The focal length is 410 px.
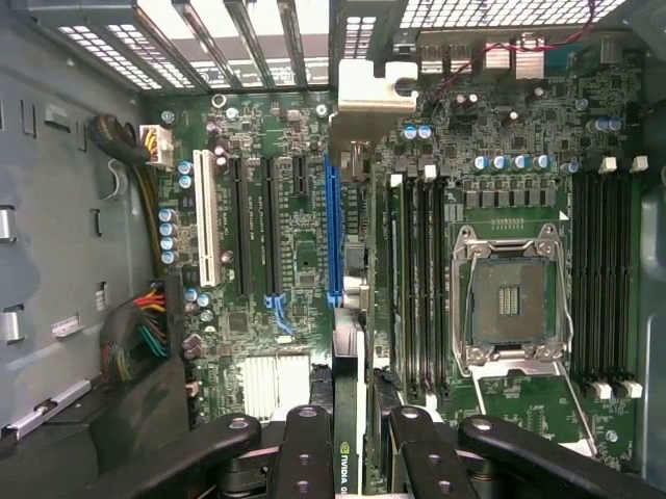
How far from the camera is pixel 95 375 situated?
20.3 centimetres

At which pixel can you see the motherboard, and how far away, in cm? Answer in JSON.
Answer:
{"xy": [302, 260], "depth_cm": 27.3}

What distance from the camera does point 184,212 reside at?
0.880 ft

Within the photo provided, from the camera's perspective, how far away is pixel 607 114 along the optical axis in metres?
0.27

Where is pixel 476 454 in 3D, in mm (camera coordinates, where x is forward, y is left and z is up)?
(91, -32, -45)

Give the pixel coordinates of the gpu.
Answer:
(349, 452)

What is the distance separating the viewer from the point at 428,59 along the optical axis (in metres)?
0.25

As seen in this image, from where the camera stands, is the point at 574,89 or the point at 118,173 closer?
the point at 118,173

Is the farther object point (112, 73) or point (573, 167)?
point (573, 167)

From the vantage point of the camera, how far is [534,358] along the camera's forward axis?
0.899 ft

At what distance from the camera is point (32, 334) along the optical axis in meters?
0.16

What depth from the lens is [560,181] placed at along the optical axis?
10.61 inches

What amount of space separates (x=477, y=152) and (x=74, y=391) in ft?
0.86

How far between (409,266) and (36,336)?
8.01 inches

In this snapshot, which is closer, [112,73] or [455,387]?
[112,73]

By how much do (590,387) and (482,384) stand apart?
6.7cm

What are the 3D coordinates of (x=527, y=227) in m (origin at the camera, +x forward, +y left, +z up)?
(0.272, -0.130, 0.018)

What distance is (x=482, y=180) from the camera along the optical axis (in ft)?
0.88

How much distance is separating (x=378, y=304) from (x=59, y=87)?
210 millimetres
